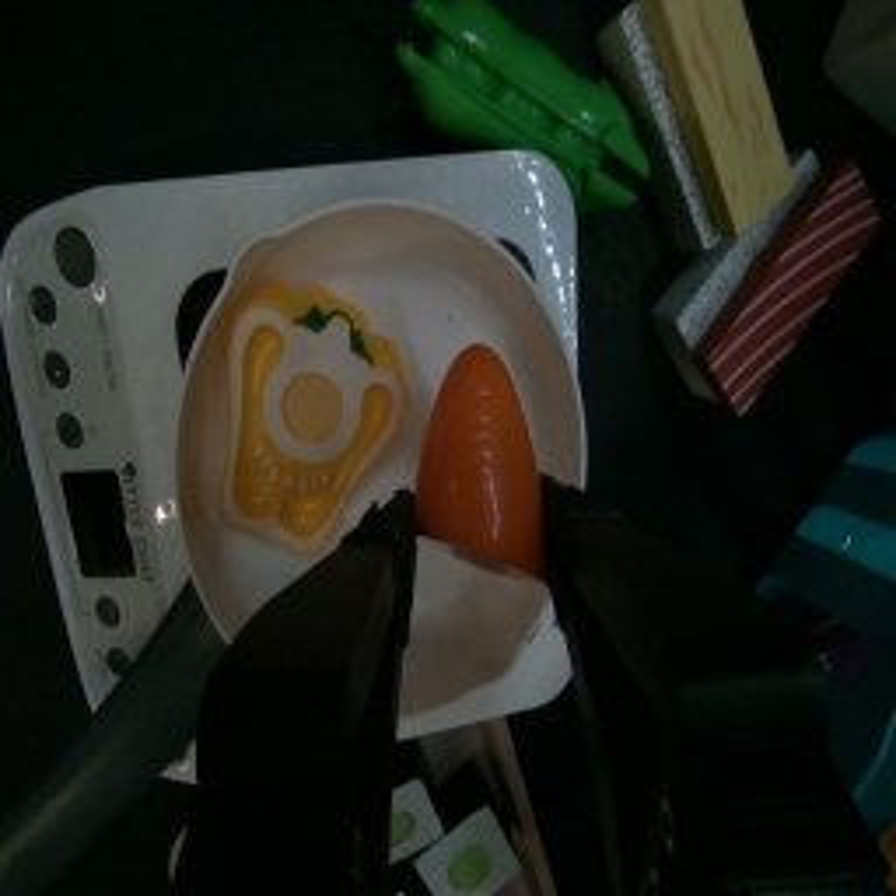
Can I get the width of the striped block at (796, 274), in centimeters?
2.7 centimeters.
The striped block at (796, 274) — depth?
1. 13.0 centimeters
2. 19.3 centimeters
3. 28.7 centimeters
2. 19.3 centimeters
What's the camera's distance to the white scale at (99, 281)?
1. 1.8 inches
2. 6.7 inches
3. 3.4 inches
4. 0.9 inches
2. 6.7 inches
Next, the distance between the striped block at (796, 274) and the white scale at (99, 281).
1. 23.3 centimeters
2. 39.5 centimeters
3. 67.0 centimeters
1. 23.3 centimeters
